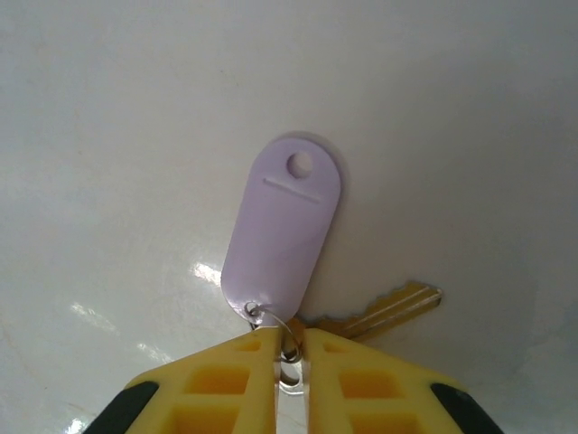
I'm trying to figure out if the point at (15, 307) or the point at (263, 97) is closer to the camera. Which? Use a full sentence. Looking at the point at (15, 307) and the point at (263, 97), what sits nearer the lens is the point at (263, 97).
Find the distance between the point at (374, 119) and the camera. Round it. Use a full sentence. The range from the camera to the point at (374, 119) is 7cm.
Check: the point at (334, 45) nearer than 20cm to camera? Yes.
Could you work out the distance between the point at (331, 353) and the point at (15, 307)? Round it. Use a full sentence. The estimated distance from the point at (15, 307) to the point at (331, 353) is 13cm.
